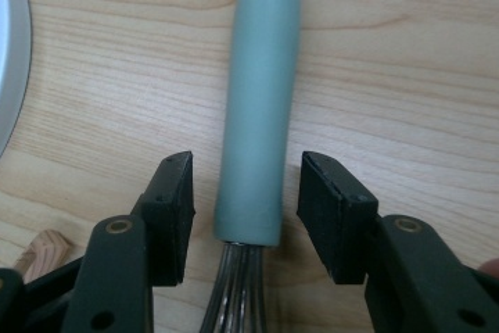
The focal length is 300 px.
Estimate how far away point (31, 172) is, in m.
0.13
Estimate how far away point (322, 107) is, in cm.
11.9
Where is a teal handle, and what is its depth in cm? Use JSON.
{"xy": [265, 33], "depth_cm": 10.3}
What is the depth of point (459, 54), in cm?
11.5
